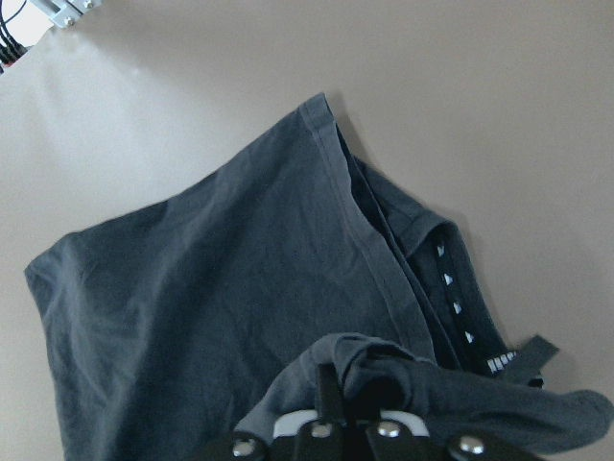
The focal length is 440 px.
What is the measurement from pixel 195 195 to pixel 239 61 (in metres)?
0.141

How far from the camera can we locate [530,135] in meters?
0.322

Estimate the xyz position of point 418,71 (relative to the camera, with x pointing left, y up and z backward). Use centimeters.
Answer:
(-9.1, 13.0, -36.5)

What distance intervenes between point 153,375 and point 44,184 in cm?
26.4

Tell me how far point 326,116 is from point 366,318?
0.543 ft

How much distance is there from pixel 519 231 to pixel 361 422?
0.747ft

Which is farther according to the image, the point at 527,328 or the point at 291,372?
the point at 527,328

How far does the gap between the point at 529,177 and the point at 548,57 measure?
9.9 cm

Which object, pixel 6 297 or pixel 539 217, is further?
pixel 6 297

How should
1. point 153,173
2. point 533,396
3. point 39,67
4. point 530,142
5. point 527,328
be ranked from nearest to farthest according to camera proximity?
point 533,396
point 527,328
point 530,142
point 153,173
point 39,67

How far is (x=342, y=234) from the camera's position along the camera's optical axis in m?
0.331

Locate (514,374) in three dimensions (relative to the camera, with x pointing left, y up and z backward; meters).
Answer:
(-0.122, -0.086, -0.263)

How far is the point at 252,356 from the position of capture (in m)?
0.331

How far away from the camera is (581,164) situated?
30.2 centimetres

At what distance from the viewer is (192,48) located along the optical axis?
18.03 inches

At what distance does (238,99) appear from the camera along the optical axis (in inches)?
16.52

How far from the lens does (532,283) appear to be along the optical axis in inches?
11.26

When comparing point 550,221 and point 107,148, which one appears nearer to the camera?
point 550,221

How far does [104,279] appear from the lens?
39.0cm

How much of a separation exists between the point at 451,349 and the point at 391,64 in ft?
0.774

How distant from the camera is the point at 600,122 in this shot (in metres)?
0.307

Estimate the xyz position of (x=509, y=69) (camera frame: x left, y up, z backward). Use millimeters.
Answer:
(-155, 123, -342)

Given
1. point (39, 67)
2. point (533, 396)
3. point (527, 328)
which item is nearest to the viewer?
point (533, 396)
